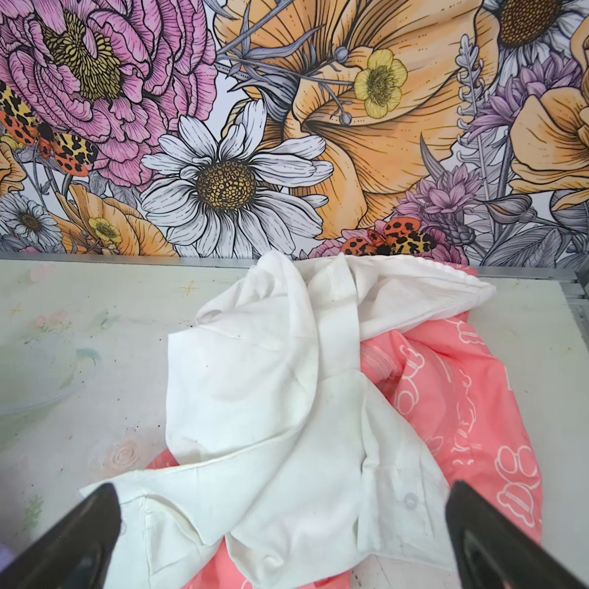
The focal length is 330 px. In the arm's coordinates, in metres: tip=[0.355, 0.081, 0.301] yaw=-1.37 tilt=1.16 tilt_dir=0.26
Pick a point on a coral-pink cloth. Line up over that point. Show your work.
Coral-pink cloth: pixel (436, 373)
Where the gripper would land: (314, 567)
Error right in the picture ≈ 0.126 m
Error up in the picture ≈ 0.134 m
Picture right, in the arm's axes = (cos(yaw), sin(yaw)) = (cos(-1.37), sin(-1.37)) = (0.199, -0.980)
Picture up, in the arm's axes = (-sin(yaw), cos(yaw)) = (0.980, 0.199)
Move = error right × picture right + error up × picture up = 0.126 × (0.199, -0.980) + 0.134 × (0.980, 0.199) = (0.156, -0.097) m
Goal = tip + move = (0.355, 0.081) + (0.156, -0.097) = (0.511, -0.016) m
Length of the move = √(0.156² + (-0.097)²) = 0.184 m
Already lined up (within 0.02 m)? 0.184 ≥ 0.02, so no
